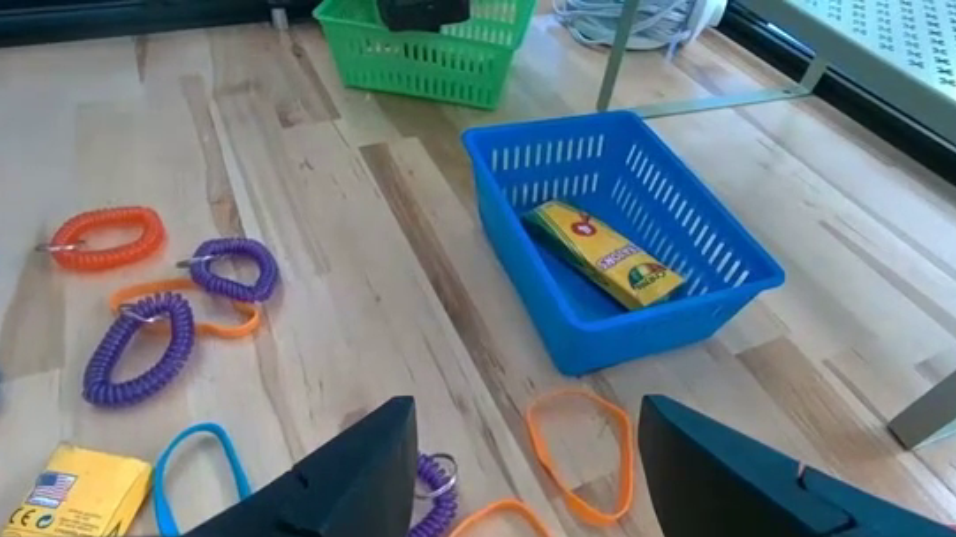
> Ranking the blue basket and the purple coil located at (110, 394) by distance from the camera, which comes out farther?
The blue basket is deeper.
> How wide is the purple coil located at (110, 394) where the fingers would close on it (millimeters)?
Best guess: 60 millimeters.
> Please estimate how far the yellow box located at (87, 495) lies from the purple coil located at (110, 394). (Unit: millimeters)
I get 51 millimeters.
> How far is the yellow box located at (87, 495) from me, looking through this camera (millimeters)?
Depth: 217 millimeters.
